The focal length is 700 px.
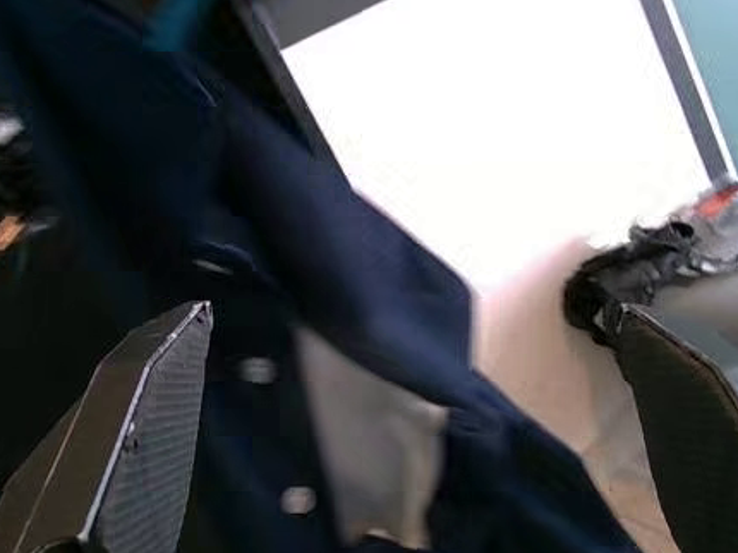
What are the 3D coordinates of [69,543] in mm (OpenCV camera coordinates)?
(-28, 25, 65)

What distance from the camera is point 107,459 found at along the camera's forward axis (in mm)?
73

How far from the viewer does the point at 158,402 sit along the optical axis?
3.38 inches

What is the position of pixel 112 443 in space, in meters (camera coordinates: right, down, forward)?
(-0.027, 0.018, 0.075)

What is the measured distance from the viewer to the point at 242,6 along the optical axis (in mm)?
1007

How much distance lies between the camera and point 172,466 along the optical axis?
3.49 inches

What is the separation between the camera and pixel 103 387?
8.2 cm

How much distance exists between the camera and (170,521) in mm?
86

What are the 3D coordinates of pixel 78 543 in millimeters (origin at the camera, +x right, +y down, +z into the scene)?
(-27, 25, 65)

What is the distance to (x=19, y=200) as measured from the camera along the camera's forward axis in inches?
15.37

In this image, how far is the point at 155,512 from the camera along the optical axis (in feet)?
0.266

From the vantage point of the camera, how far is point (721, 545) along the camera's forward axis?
0.082m
